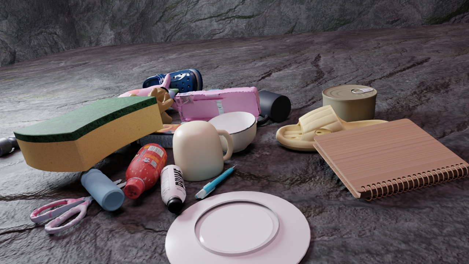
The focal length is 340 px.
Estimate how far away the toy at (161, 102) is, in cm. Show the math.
Endpoints: (153, 88), (171, 122)
True span ~ 10.1 cm
Apparent span = sqrt((171 - 153)**2 + (122 - 88)**2) = 38 px
Distance from the camera = focal length * true span / apparent span = 340 * 10.1 / 38 = 90.4 cm
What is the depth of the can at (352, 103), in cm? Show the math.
Endpoints: (322, 103), (375, 103)
True span ~ 13.3 cm
Apparent span = 375 - 322 = 53 px
Distance from the camera = focal length * true span / apparent span = 340 * 13.3 / 53 = 85.3 cm
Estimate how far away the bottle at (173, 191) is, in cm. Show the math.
Endpoints: (168, 165), (177, 213)
True span ~ 8.5 cm
Apparent span = sqrt((177 - 168)**2 + (213 - 165)**2) = 49 px
Distance from the camera = focal length * true span / apparent span = 340 * 8.5 / 49 = 59.0 cm
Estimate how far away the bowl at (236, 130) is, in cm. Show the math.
Endpoints: (208, 121), (256, 121)
True span ~ 10.7 cm
Apparent span = 256 - 208 = 48 px
Distance from the camera = focal length * true span / apparent span = 340 * 10.7 / 48 = 75.8 cm
